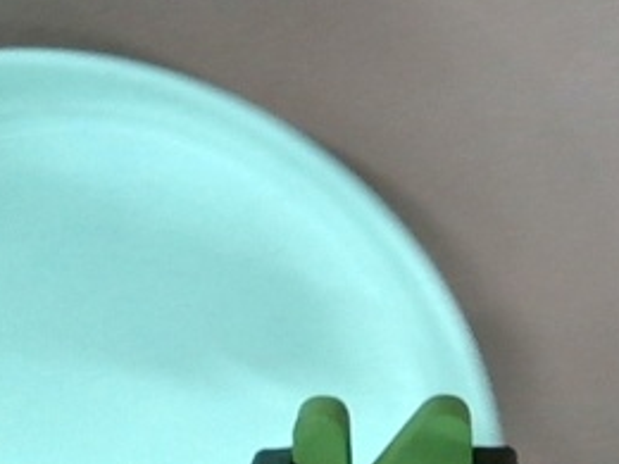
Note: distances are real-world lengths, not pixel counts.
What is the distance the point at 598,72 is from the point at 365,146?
0.06 m

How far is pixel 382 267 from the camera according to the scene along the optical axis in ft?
0.68

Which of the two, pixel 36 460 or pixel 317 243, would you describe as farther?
pixel 36 460

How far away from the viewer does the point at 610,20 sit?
20.7cm

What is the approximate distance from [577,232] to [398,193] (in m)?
0.04

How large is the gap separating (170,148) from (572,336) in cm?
10.7

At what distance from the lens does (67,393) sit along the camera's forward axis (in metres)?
0.24

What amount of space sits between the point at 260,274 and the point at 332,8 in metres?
0.07

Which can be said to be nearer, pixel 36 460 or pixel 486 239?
pixel 486 239

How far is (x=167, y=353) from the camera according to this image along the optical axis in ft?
0.76

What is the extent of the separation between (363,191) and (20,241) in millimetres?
87

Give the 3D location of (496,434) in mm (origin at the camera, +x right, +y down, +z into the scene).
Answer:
(41, 44, 202)

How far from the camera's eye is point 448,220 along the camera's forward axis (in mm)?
223

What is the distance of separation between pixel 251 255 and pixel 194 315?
0.068ft

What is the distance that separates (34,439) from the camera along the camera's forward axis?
0.24 metres

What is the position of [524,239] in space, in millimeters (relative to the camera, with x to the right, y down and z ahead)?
(53, 2, 221)

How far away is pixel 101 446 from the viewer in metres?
0.24

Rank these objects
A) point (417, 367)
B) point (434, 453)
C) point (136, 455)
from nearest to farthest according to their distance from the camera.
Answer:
point (434, 453) → point (417, 367) → point (136, 455)

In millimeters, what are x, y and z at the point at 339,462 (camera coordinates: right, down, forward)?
(5, 38, 155)

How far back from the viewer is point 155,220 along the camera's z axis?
0.23m

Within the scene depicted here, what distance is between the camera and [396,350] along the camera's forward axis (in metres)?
0.21

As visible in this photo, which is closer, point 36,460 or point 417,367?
point 417,367

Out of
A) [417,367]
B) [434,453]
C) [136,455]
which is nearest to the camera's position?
[434,453]
